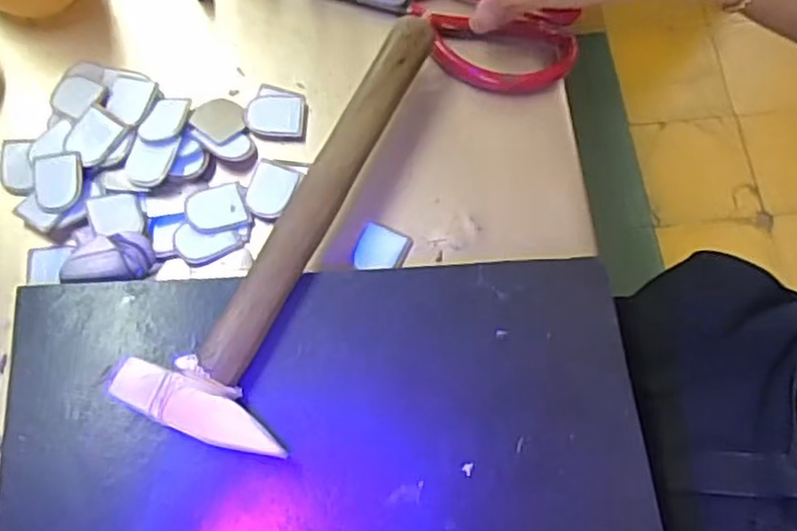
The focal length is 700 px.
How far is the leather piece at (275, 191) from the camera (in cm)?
38.7
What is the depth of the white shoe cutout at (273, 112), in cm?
40.2
